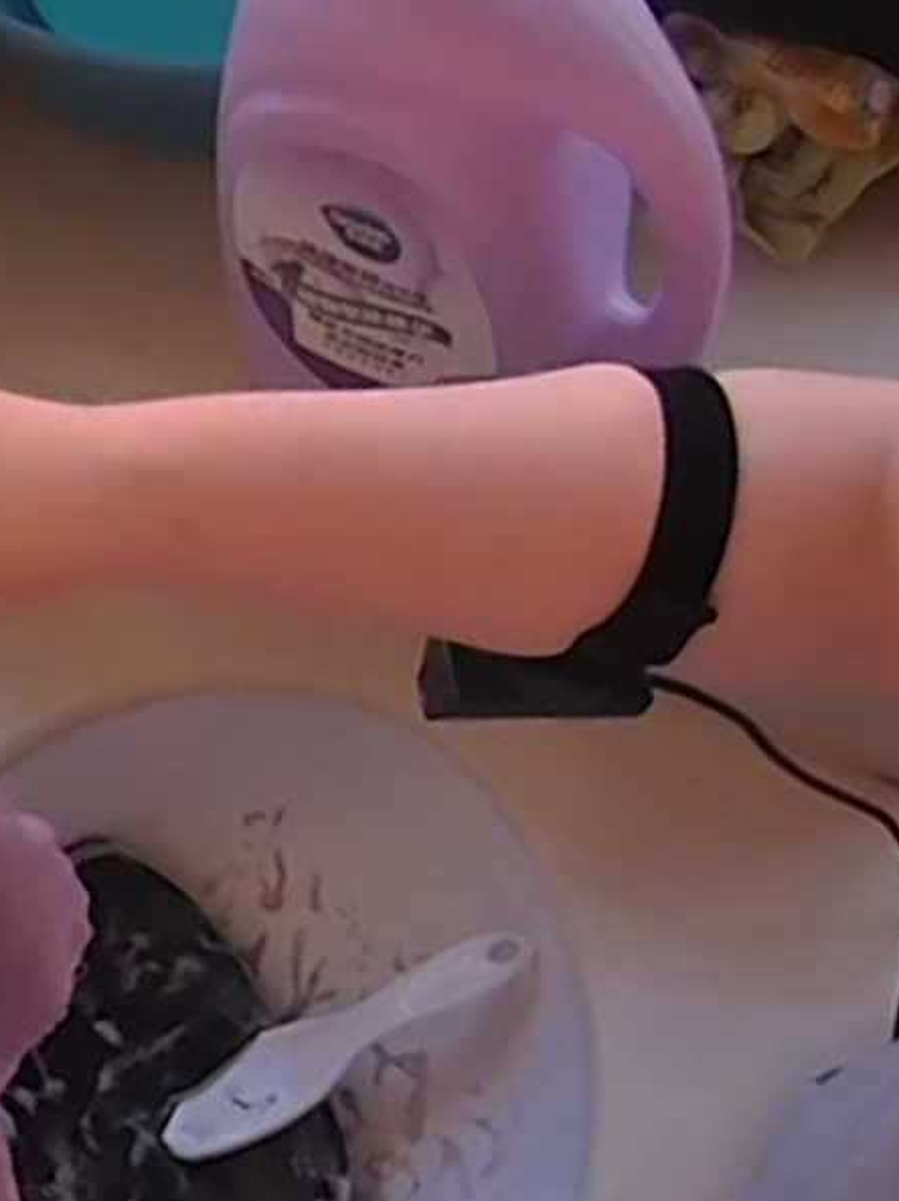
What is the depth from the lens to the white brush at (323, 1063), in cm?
68.8
